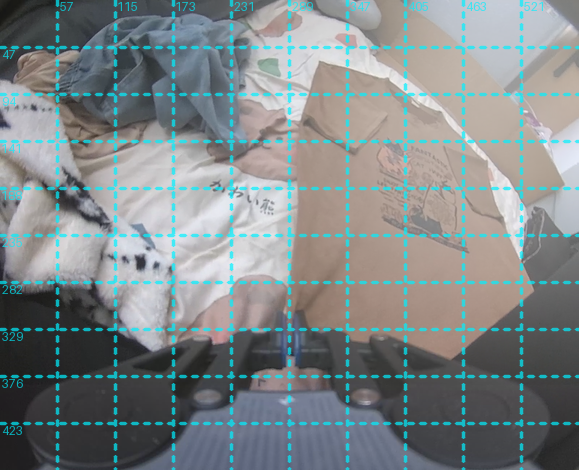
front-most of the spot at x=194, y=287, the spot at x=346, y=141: the spot at x=194, y=287
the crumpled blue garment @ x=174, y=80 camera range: 28.4 cm
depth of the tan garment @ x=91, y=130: 28.5 cm
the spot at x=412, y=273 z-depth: 40.3 cm
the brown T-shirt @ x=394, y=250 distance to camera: 40.7 cm
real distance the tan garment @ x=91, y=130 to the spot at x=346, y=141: 43.6 cm
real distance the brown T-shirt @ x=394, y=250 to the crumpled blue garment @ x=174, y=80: 42.0 cm
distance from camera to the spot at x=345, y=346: 9.1 cm
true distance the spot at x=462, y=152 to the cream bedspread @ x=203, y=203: 68.0 cm
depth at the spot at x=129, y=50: 25.8 cm
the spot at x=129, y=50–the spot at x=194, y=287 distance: 37.3 cm
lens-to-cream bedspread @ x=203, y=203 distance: 33.9 cm
